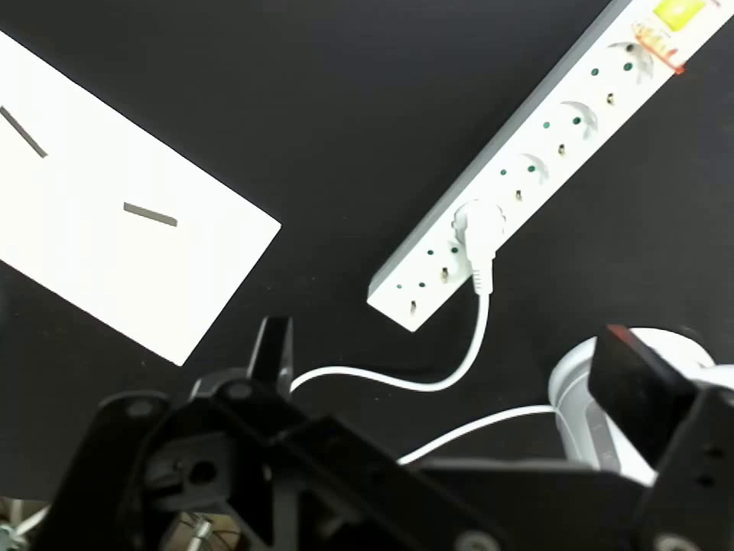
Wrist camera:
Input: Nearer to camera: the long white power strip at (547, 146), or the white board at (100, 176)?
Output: The long white power strip
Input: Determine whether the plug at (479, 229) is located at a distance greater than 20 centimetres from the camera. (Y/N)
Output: Y
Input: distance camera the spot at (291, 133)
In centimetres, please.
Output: 44.2 centimetres
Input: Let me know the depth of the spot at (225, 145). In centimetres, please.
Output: 45.5 centimetres
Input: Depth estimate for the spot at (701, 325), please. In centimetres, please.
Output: 49.3 centimetres
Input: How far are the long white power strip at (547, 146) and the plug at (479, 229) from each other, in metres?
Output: 0.072 metres
